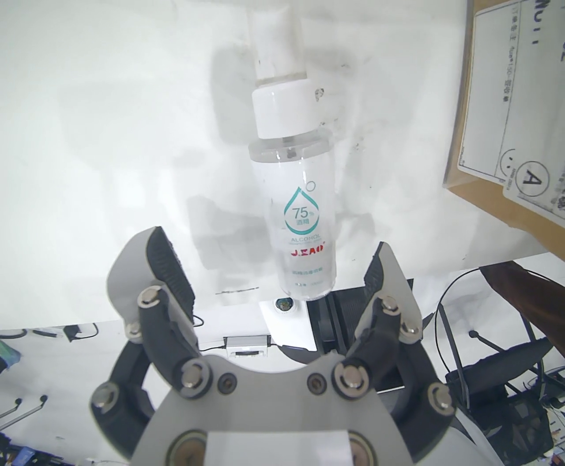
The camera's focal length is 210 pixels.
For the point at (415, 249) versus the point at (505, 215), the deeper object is the point at (415, 249).
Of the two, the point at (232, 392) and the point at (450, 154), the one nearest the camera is the point at (232, 392).
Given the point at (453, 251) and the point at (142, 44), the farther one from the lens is the point at (453, 251).
